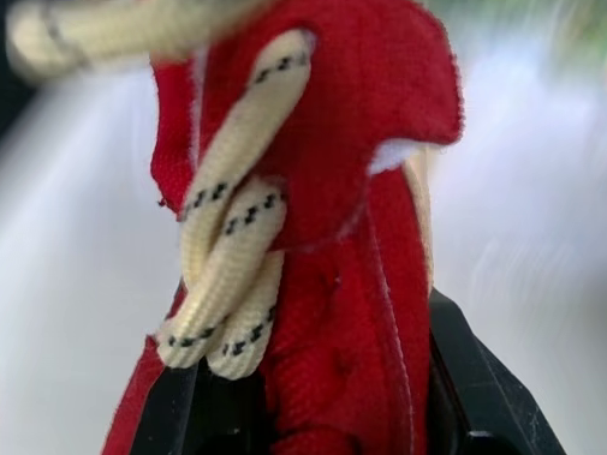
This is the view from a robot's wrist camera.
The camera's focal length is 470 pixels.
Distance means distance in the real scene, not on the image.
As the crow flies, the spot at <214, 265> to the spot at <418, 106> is 3.3 cm.
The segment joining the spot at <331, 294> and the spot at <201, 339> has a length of 1.8 cm.
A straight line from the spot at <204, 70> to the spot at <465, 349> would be 5.1 cm long.
